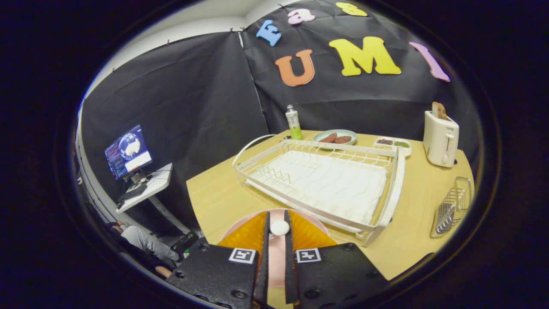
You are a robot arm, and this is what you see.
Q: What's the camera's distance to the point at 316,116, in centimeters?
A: 83 cm or so.
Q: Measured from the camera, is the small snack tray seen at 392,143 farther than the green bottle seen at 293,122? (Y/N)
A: N.
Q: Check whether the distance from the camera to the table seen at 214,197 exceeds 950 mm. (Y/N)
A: N.
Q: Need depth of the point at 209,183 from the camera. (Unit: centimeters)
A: Approximately 51 cm.
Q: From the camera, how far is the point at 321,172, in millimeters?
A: I'd say 386 mm.
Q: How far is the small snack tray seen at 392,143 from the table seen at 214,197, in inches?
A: 28 in
